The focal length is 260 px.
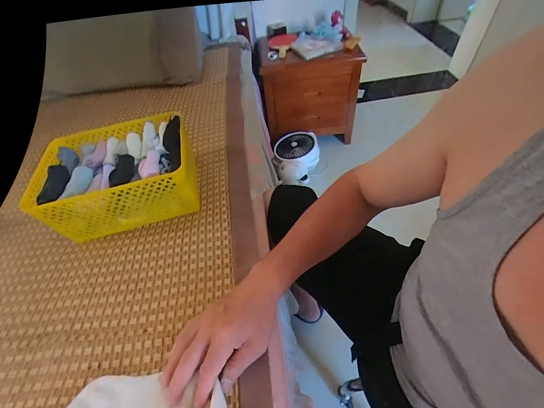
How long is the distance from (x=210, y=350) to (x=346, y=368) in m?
0.482

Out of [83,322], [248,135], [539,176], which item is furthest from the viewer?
[248,135]

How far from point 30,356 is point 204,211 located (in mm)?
328

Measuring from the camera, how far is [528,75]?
246 millimetres

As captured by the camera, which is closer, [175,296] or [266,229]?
[175,296]

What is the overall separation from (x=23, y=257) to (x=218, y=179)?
0.393 meters

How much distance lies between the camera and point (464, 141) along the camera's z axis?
0.960ft

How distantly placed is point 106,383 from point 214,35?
45.05 inches

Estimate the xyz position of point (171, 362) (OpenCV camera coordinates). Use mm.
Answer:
(-132, 208, 346)

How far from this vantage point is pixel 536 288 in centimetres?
19.0

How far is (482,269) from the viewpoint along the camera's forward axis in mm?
229

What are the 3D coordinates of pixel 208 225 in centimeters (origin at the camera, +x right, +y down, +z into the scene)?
(-12.0, 4.1, 49.8)

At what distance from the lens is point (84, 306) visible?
424mm

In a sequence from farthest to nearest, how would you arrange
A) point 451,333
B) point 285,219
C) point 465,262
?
1. point 285,219
2. point 451,333
3. point 465,262

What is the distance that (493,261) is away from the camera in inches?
8.61

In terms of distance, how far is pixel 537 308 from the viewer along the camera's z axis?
191 millimetres

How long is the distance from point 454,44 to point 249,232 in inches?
77.67

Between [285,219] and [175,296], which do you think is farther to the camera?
[285,219]

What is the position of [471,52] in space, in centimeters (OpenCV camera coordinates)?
(102.3, -77.8, 135.2)

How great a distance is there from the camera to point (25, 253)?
50.4 centimetres

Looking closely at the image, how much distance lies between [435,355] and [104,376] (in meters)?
0.423

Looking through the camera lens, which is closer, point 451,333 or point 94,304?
point 451,333

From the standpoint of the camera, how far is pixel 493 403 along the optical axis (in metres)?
0.248
